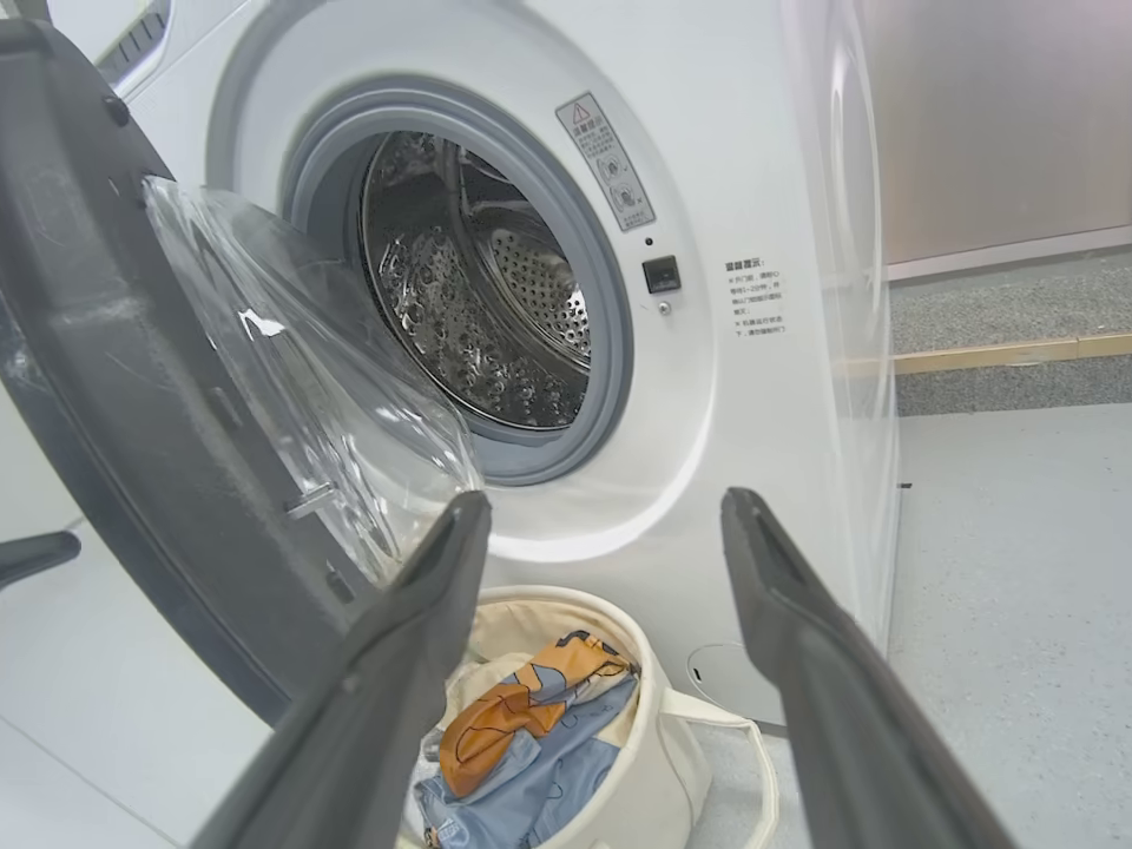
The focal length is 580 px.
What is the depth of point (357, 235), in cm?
56.8
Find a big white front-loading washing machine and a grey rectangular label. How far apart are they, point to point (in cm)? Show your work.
Big white front-loading washing machine: at (788, 426), depth ≈ 38.5 cm
Grey rectangular label: at (605, 158), depth ≈ 36.1 cm
Gap across the image ≈ 20.7 cm
Depth gap = 38.5 − 36.1 = 2.4 cm
Total distance = √(gap across the image² + depth gap²) = √(20.7² + 2.4²) = 20.8 cm
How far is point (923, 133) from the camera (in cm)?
104.3
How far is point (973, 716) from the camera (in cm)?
56.0
